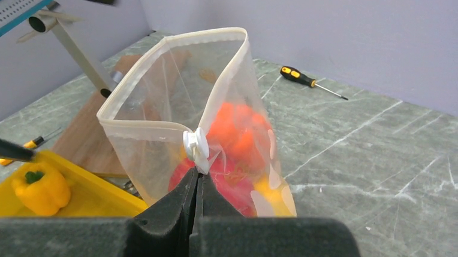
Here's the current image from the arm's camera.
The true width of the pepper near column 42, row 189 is 0.080 m.
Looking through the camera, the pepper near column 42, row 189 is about 0.404 m away.
